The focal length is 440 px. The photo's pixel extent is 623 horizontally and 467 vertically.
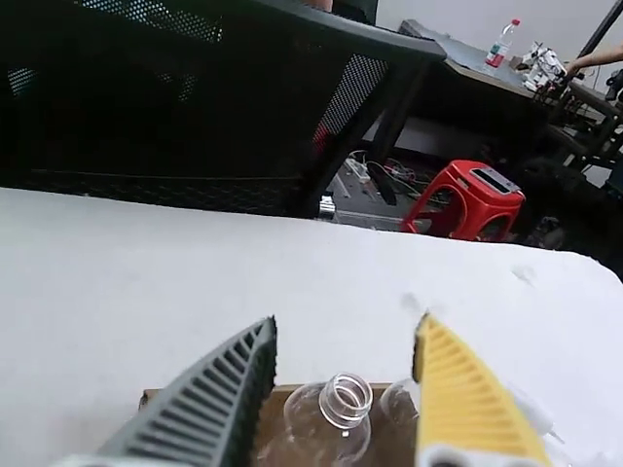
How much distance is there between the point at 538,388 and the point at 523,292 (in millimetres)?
134

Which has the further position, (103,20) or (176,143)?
(176,143)

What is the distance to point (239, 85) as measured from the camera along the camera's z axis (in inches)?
18.28

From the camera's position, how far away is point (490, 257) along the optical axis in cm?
52.8

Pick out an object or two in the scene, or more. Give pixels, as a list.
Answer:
- uncapped bottle (346, 399)

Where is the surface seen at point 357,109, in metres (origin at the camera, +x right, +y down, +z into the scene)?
(0.056, -0.157, 0.553)

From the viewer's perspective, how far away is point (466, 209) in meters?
1.520

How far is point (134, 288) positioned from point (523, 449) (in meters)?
0.296

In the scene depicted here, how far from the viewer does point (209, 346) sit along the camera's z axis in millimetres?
305

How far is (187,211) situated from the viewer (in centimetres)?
40.1

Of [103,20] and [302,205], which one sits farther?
[302,205]

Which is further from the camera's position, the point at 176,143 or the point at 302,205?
the point at 302,205

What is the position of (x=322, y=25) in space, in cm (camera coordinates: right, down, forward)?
(0.9, -18.9, 39.9)

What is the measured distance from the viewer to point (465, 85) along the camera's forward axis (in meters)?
1.963

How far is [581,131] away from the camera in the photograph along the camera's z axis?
1699mm

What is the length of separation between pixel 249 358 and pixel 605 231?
5.658 ft

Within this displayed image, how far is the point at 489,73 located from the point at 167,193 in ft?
5.036

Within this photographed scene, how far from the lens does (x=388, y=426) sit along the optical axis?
21.1 cm
